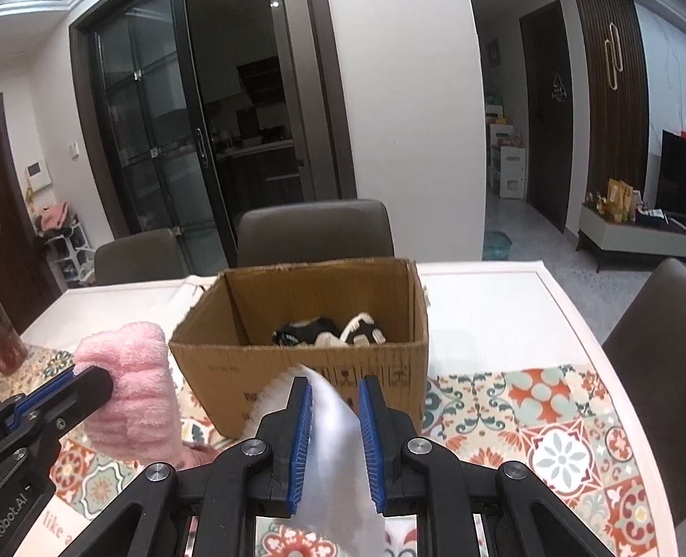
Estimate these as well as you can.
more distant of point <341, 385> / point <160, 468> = point <341, 385>
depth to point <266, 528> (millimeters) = 235
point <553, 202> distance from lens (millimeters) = 2504
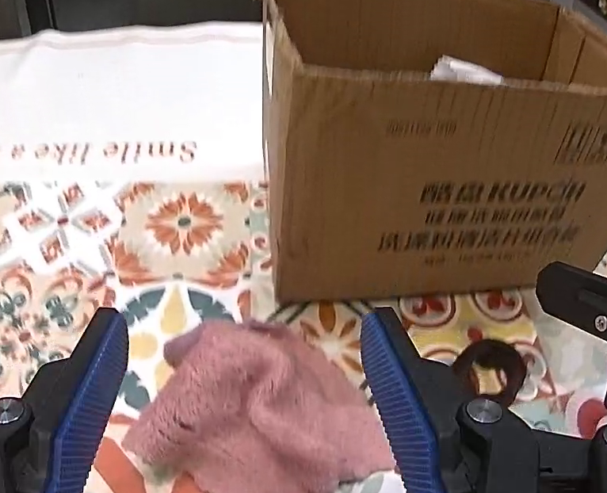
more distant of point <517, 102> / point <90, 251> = point <90, 251>
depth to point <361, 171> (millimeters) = 218
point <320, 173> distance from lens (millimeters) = 216
